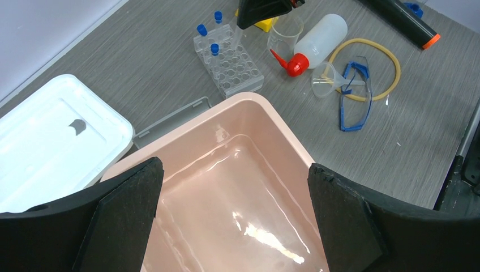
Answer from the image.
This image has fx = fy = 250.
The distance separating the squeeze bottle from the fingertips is 0.383 m.
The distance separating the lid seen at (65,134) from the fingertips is 0.366 m.
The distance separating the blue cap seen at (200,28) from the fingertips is 0.311 m.
